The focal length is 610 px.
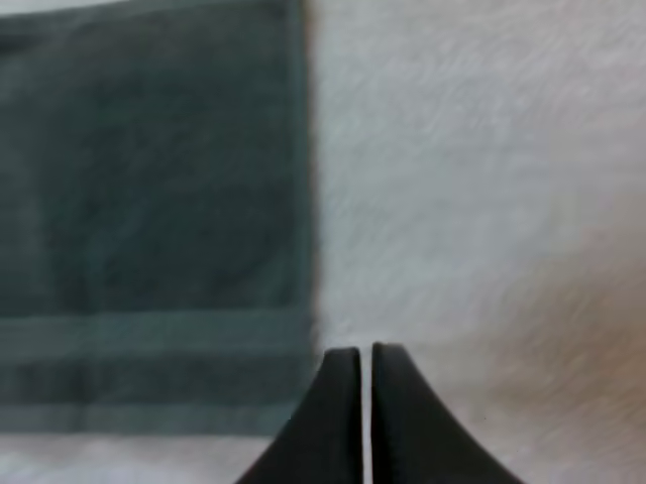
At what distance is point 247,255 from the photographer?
35.3 cm

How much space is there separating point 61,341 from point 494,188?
0.912 ft

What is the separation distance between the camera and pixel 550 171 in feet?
1.079

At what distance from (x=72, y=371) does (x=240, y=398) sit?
0.114 metres

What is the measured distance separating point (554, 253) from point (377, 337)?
0.103 m

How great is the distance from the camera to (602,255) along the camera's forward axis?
12.47 inches

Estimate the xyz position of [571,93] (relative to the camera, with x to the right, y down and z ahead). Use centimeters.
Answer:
(13.0, -8.6, 33.5)

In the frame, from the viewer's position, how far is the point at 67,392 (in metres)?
0.379

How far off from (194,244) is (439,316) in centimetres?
14.7

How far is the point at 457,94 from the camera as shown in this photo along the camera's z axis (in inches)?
13.89

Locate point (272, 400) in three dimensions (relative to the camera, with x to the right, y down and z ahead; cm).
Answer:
(-3.2, 8.3, 34.2)

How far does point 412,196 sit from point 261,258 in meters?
0.093

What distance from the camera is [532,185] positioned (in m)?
0.330

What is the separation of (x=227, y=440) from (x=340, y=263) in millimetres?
117

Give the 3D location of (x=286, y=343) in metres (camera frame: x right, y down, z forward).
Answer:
(-0.025, 0.052, 0.345)

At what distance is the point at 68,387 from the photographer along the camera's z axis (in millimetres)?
380

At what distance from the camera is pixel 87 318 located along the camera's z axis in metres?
0.385

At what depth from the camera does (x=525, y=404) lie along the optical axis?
12.18 inches
